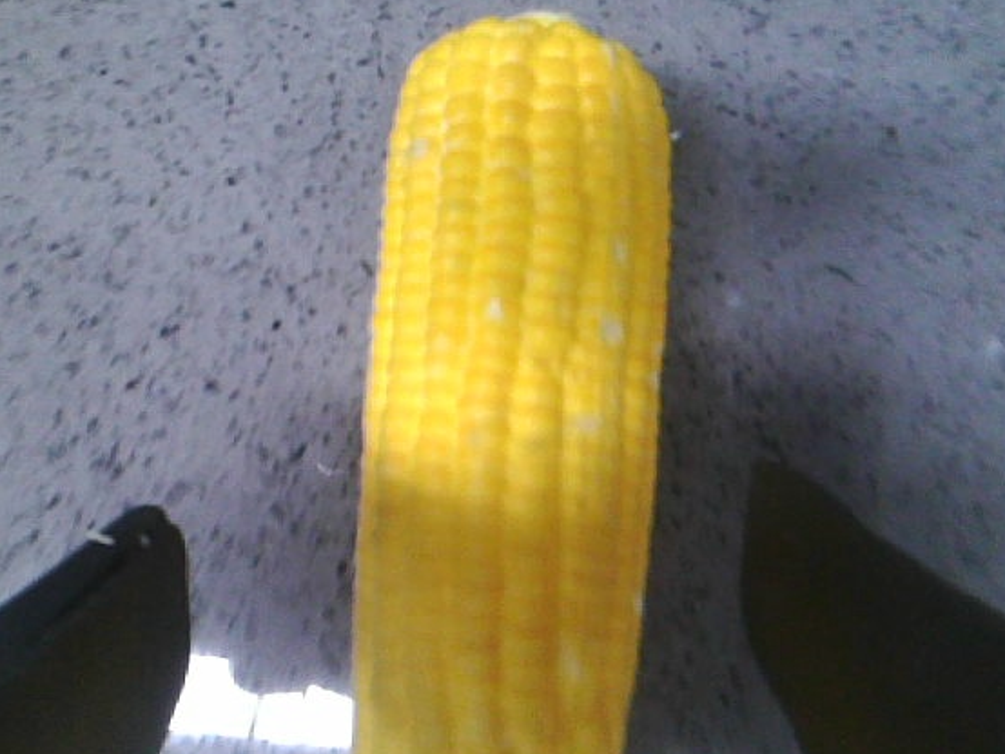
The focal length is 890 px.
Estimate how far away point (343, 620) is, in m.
0.17
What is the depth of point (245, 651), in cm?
16.8
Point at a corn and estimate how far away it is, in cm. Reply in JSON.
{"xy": [519, 321], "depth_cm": 13.3}
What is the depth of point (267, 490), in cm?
17.3
